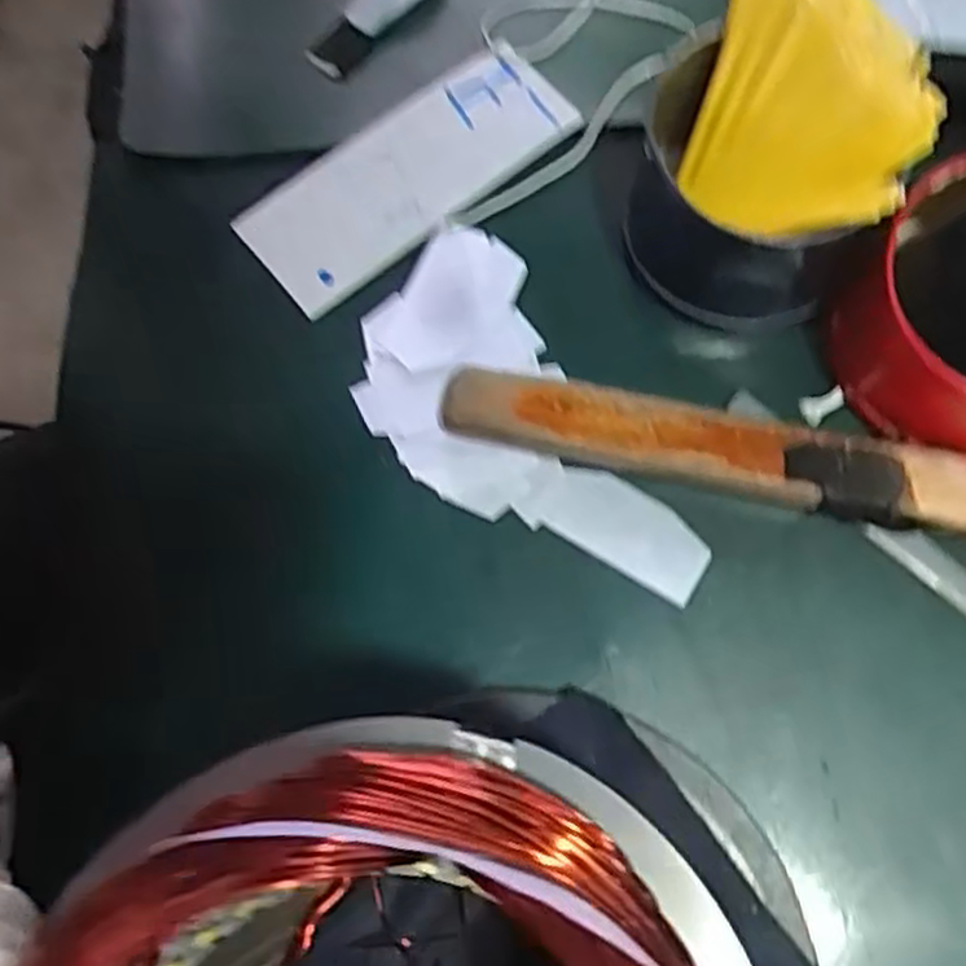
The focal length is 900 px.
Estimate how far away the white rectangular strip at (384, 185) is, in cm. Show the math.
Edges: (270, 274), (542, 74)
Physical size ~ 14.9 cm
Size in pixels = sqrt((542 - 270)**2 + (274 - 74)**2) = 338 px
Depth = focal length * physical size / size in pixels = 900 * 14.9 / 338 = 39.7 cm
